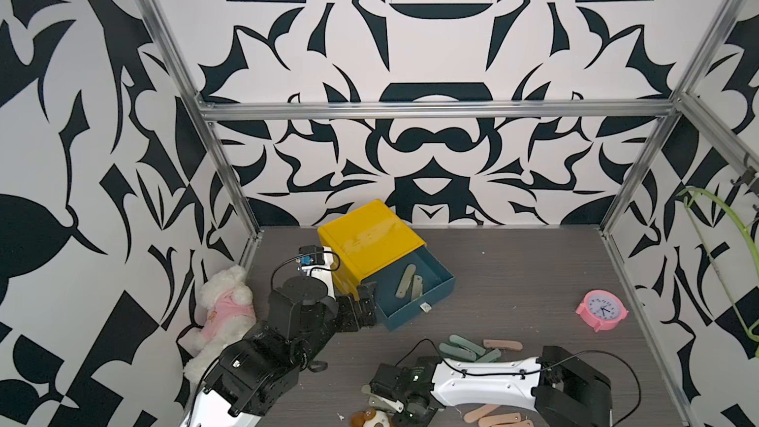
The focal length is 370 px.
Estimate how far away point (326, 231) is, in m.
0.909
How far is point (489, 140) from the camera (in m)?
1.034
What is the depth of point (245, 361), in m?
0.445
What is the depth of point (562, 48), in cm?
85.0
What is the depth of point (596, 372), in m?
0.521
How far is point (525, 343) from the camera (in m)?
0.991
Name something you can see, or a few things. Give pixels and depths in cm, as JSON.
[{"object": "pink alarm clock", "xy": [600, 310], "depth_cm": 100.6}]
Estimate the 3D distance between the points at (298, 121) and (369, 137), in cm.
18.9
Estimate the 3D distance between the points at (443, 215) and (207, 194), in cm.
69.9
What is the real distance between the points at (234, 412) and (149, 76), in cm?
76.4
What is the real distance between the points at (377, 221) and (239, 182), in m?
0.500
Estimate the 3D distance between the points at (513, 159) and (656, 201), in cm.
40.8
